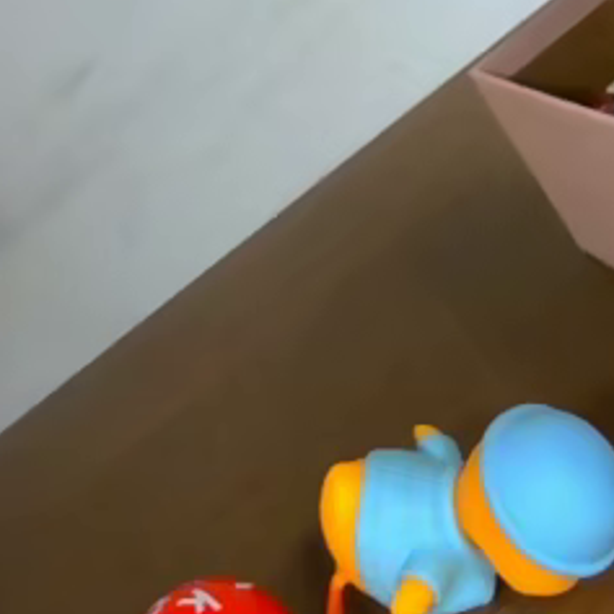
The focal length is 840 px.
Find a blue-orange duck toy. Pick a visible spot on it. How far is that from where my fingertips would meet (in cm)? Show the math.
Where the fingertips would meet: pixel (271, 569), depth ≈ 9.5 cm
Blue-orange duck toy: pixel (441, 524), depth ≈ 27.6 cm
Ahead = object depth - fingertip depth = 27.6 - 9.5 = 18.1 cm
Right of the fingertips ≈ 5.4 cm
Down from the fingertips ≈ 4.9 cm
Distance = sqrt(ahead^2 + right^2 + down^2) = sqrt(18.1^2 + 5.4^2 + 4.9^2) = 19.5 cm
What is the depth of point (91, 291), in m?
0.64
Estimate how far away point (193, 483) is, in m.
0.45
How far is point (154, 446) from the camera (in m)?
0.50
